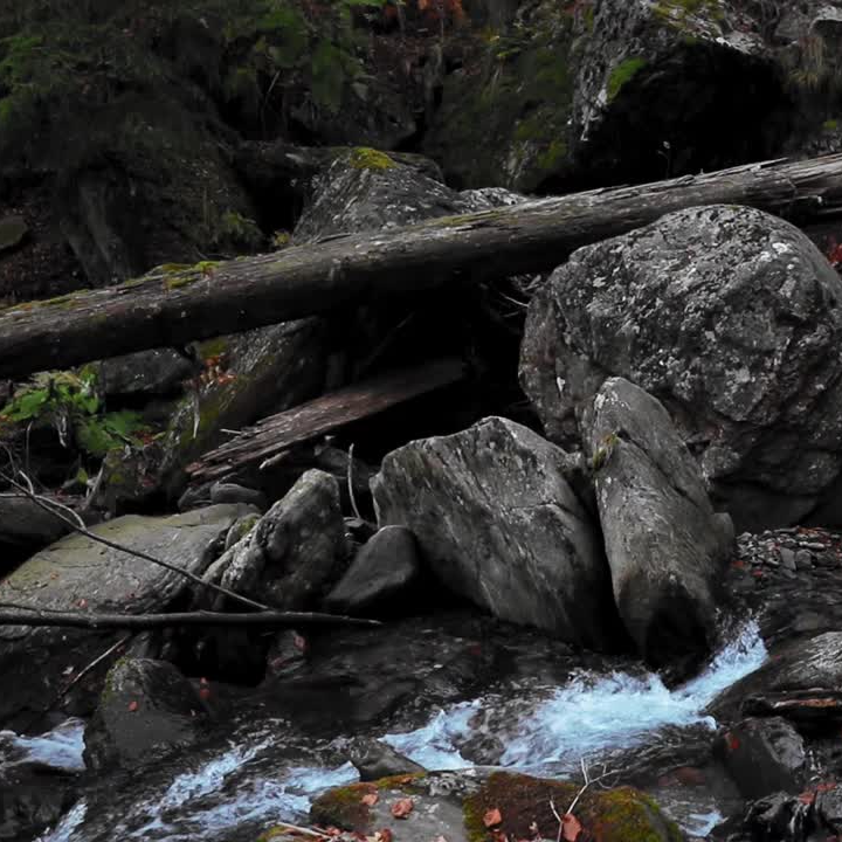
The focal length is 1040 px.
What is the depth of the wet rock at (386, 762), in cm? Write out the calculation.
Edges: (359, 778), (425, 768)
Real span ≈ 29.0 cm
Span in the image = √((425 - 359)² + (778 - 768)²) = 67 px
Depth = focal length × real span / span in the image = 1040 × 29.0 / 67 = 450.1 cm
